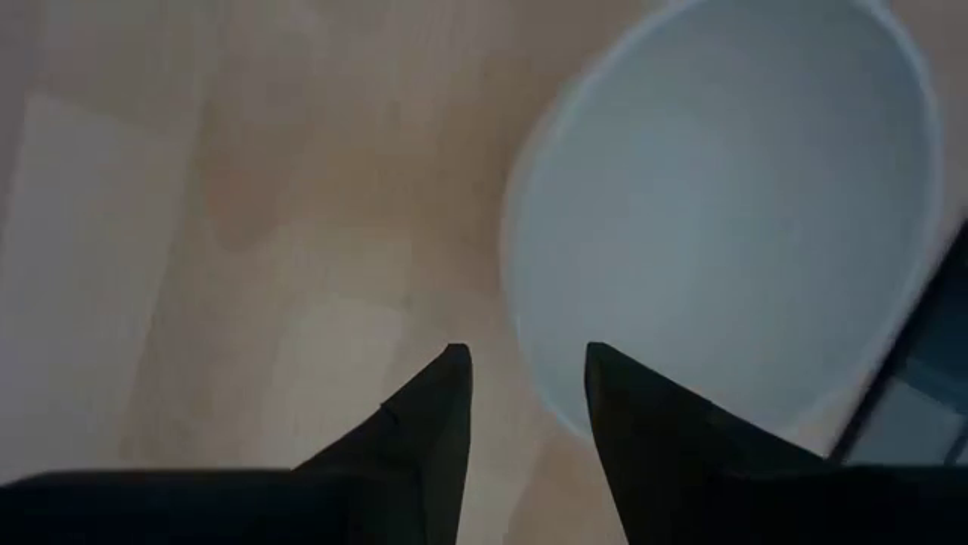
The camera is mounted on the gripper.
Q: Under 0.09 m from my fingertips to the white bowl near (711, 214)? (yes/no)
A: no
